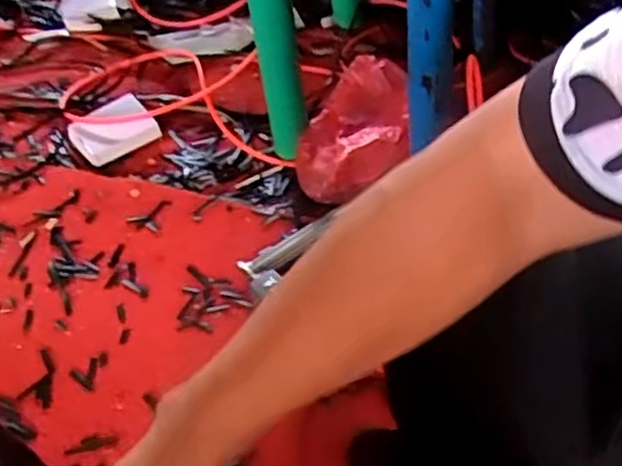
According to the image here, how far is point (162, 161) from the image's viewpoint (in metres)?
1.265

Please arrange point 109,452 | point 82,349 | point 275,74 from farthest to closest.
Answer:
1. point 275,74
2. point 82,349
3. point 109,452

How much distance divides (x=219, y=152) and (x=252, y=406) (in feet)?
3.184

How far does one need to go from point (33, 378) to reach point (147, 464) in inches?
28.54

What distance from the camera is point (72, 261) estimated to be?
44.13 inches

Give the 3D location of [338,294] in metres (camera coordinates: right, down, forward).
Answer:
(0.013, 0.027, 0.311)

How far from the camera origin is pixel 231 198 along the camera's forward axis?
1180mm

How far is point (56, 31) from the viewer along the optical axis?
1.563m

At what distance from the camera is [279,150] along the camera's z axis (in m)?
1.339

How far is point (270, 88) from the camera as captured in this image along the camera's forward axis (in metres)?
1.262

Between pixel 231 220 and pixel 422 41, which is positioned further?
pixel 231 220

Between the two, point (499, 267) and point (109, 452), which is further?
point (109, 452)

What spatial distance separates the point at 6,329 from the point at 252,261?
1.131 ft

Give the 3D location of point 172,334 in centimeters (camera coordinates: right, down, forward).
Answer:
(-18.7, 14.3, 101.2)

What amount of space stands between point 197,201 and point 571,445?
2.238 ft

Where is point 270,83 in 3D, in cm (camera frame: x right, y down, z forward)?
(-6.2, -24.7, 125.4)

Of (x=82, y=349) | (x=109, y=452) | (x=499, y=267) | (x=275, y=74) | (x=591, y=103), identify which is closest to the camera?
(x=591, y=103)

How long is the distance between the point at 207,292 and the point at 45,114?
1.747 feet

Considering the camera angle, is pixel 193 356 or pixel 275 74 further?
pixel 275 74

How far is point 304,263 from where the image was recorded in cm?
33.2

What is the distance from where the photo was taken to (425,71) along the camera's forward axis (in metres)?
0.960

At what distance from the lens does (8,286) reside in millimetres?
1100

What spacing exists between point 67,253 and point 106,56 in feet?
1.788
